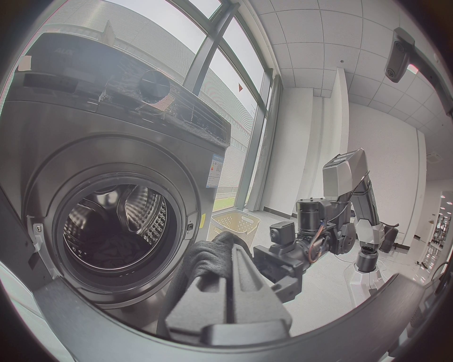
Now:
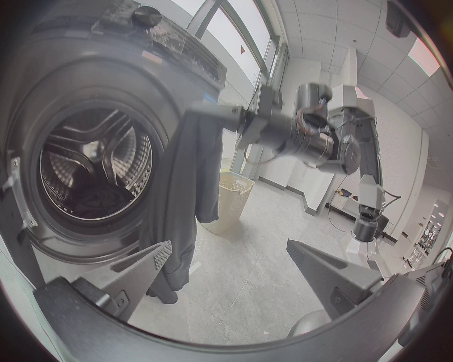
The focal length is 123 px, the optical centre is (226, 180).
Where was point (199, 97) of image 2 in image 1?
[209, 159]
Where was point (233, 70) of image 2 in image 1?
[234, 105]
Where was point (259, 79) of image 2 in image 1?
[257, 112]
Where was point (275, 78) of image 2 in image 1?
[272, 110]
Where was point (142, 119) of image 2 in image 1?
[159, 189]
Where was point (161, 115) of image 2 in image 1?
[175, 182]
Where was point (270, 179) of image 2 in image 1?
[276, 209]
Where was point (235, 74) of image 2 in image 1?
[236, 108]
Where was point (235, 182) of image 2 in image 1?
[241, 219]
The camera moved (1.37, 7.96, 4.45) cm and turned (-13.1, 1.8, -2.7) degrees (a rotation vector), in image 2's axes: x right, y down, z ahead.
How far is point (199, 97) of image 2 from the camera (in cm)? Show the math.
Same point in image 1: (209, 159)
Lens distortion: too large to triangulate
Depth ≈ 28.9 cm
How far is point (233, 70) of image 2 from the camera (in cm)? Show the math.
Same point in image 1: (234, 105)
Lens distortion: too large to triangulate
Depth ≈ 114.7 cm
